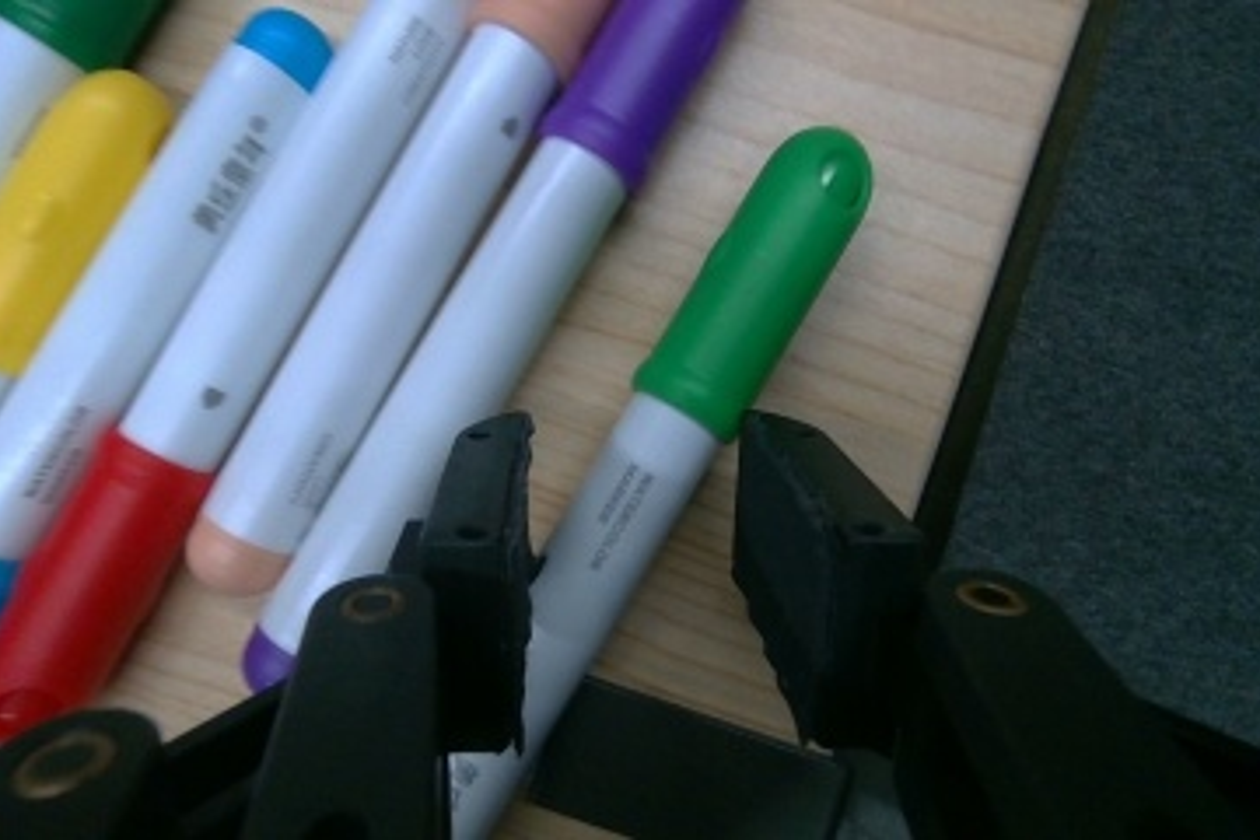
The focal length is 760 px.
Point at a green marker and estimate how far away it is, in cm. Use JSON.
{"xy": [768, 267], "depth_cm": 10.4}
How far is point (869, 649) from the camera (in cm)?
7.1
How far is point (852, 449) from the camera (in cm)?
11.8
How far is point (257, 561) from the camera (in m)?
0.107
